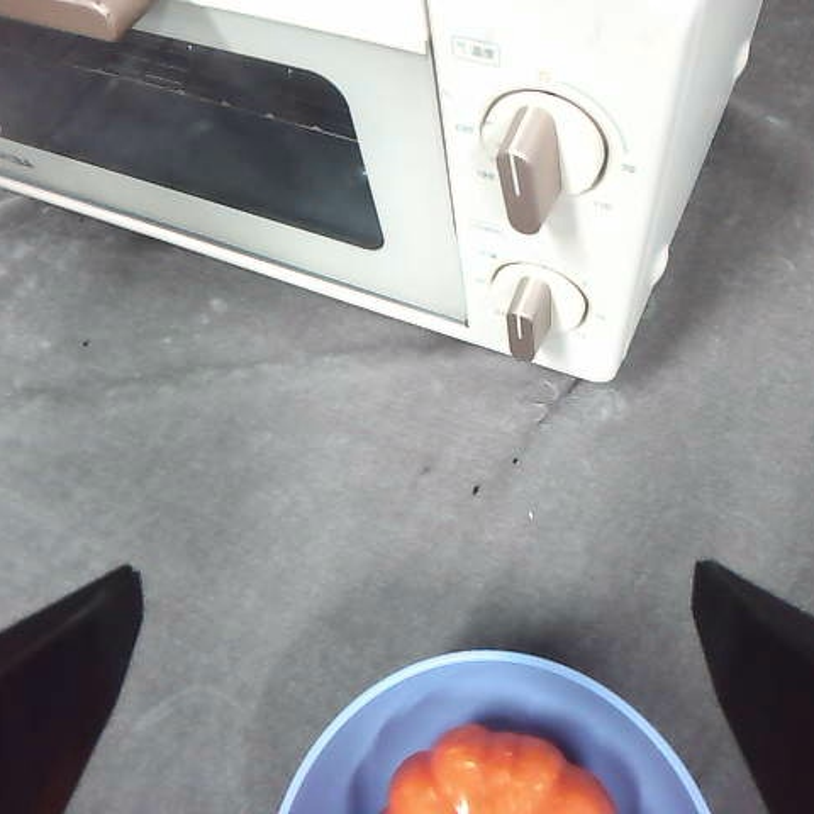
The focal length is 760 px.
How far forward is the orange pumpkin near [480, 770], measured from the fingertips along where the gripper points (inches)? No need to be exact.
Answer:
Roughly 3 in
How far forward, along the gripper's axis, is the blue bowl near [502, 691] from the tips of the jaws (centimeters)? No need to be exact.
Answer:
Roughly 11 cm
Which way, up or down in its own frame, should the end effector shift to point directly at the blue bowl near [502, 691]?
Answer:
Down
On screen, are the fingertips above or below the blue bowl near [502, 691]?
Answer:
Above
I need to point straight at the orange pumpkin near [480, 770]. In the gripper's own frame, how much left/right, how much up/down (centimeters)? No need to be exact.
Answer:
2 cm to the right, 11 cm down
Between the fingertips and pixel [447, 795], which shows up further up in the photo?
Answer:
The fingertips
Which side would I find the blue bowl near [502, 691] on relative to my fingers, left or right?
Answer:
Right
